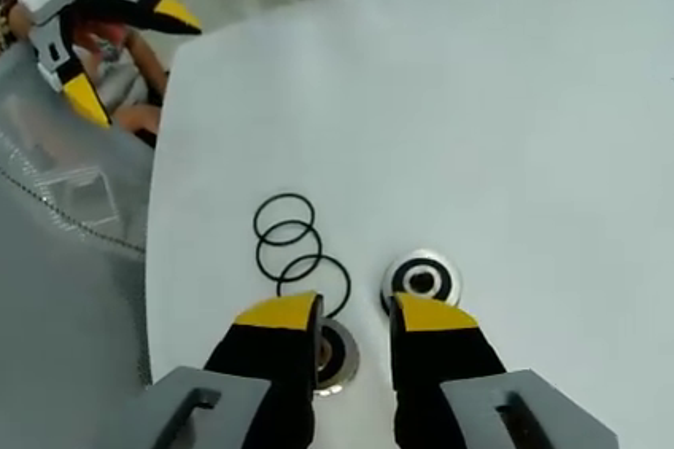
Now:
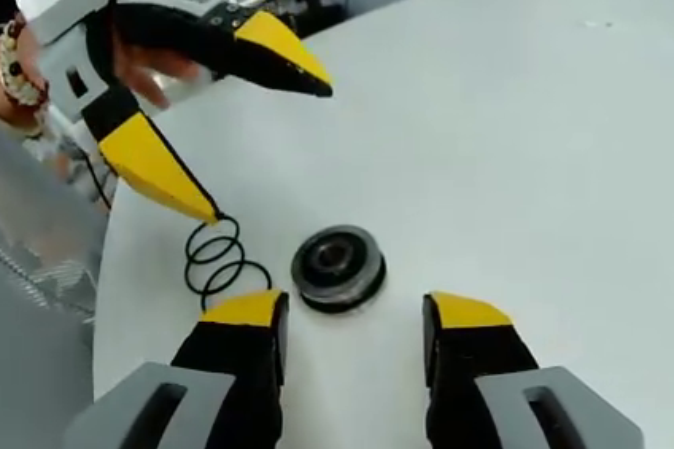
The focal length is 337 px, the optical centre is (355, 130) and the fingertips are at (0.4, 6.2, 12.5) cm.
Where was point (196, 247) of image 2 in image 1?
[267, 226]
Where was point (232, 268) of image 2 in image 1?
[310, 260]
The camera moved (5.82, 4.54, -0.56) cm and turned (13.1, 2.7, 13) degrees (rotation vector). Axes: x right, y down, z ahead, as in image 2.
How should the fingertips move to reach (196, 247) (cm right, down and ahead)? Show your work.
In image 1: (267, 226)
Lens distortion: too large to triangulate
Depth by eye ≈ 19.9 cm
Right of the camera ≈ -10.7 cm
Down from the camera ≈ 7.9 cm
Offset = (right, down, depth) - fingertips = (-10.7, 7.9, 19.9) - (0.4, 6.2, 12.5) = (-11.1, 1.7, 7.4) cm
Between the fingers? no
